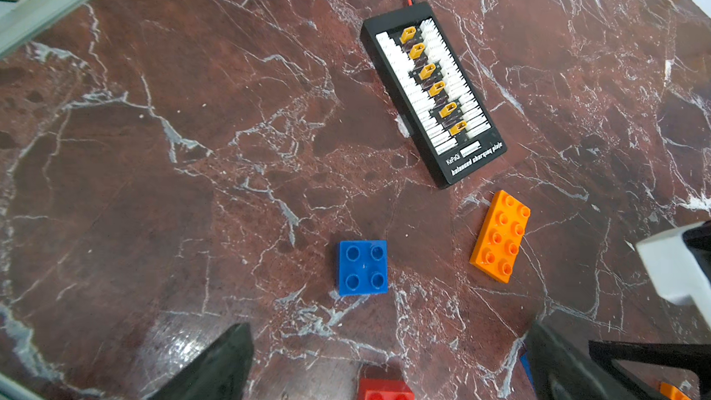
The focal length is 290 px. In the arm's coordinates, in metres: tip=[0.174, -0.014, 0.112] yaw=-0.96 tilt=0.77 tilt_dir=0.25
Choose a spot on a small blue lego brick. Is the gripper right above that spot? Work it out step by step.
Small blue lego brick: at (362, 256)
Spot straight below the gripper: (340, 295)
Offset right in the image ≈ 0.013 m
Offset up in the image ≈ 0.022 m
Image right, in the arm's axes = (cos(yaw), sin(yaw)) = (cos(-0.96), sin(-0.96)) = (0.574, -0.819)
Image up, in the arm's axes = (-sin(yaw), cos(yaw)) = (0.819, 0.574)
Move = offset right · image right + offset up · image up = 0.013 · (0.574, -0.819) + 0.022 · (0.819, 0.574) = (0.025, 0.002) m
Goal = tip + move = (0.174, -0.014) + (0.025, 0.002) = (0.199, -0.012) m
Length of the move = √(0.025² + 0.002²) = 0.025 m
Lined up (within 0.02 m)? 0.025 ≥ 0.02, so no
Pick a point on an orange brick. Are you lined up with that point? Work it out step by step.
Orange brick: at (495, 249)
Spot straight below the gripper: (340, 295)
Offset right in the image ≈ 0.123 m
Offset up in the image ≈ 0.025 m
Image right, in the arm's axes = (cos(yaw), sin(yaw)) = (cos(-0.96), sin(-0.96)) = (0.574, -0.819)
Image up, in the arm's axes = (-sin(yaw), cos(yaw)) = (0.819, 0.574)
Move = offset right · image right + offset up · image up = 0.123 · (0.574, -0.819) + 0.025 · (0.819, 0.574) = (0.091, -0.086) m
Goal = tip + move = (0.174, -0.014) + (0.091, -0.086) = (0.265, -0.100) m
Length of the move = √(0.091² + (-0.086)²) = 0.125 m
Lined up (within 0.02 m)? 0.125 ≥ 0.02, so no
